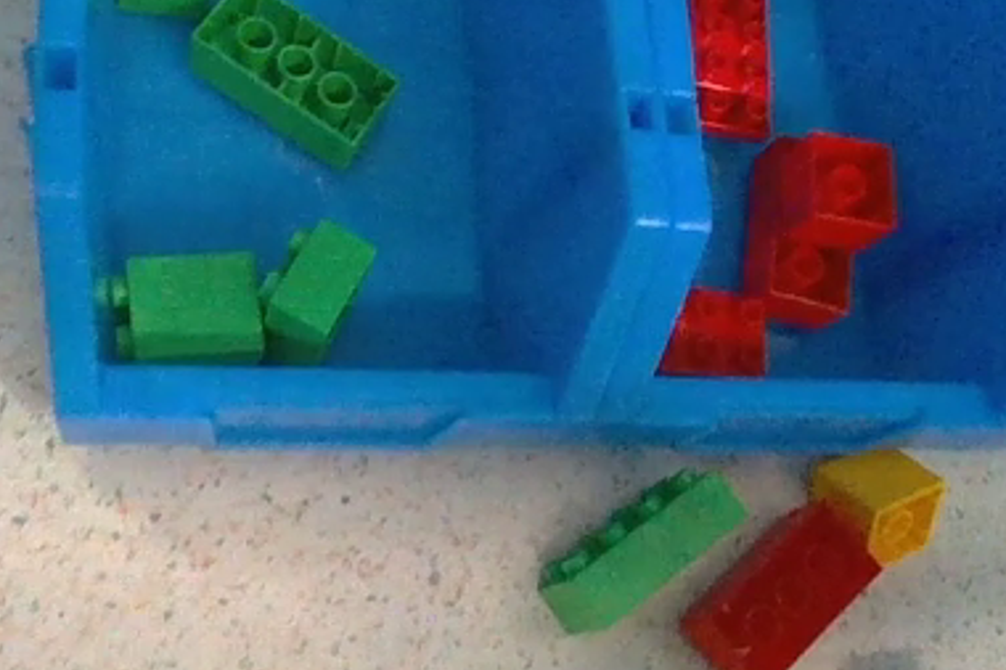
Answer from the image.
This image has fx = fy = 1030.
**Question:** If every pixel's x is replaced by image width minus x, does the yellow lego at [888, 493] then sit to the left or right of the green lego at [258, 48]?
(A) left
(B) right
**Answer:** A

**Question:** Which of the red lego at [800, 578] or the green lego at [258, 48] leaves more empty space between itself and the bottom of the image?
(A) the green lego
(B) the red lego
**Answer:** A

**Question:** For an arm entering from the right edge of the camera's view, which of the green lego at [258, 48] or the red lego at [800, 578] is first in line?
(A) the red lego
(B) the green lego
**Answer:** A

**Question:** If you stood opposite the camera facing the lens, which side is the yellow lego at [888, 493] on, left or right?
(A) left
(B) right
**Answer:** A

